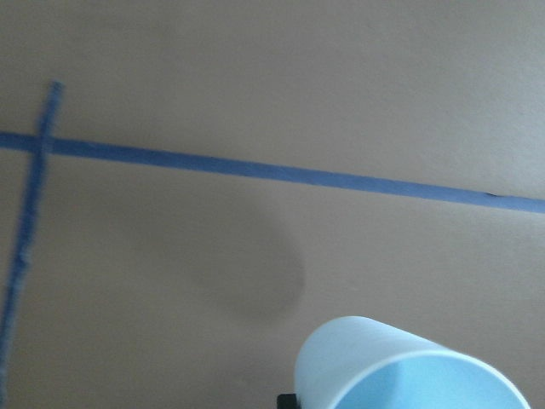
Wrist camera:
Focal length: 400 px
- point [25, 275] vs point [486, 63] nearer: Point [25, 275]
- distance from camera to point [77, 71]: 233 millimeters
- camera-to-point [28, 140] distance: 228 millimeters
- distance camera to point [354, 108]: 267 millimeters
- point [238, 275] depth estimate: 252 millimeters
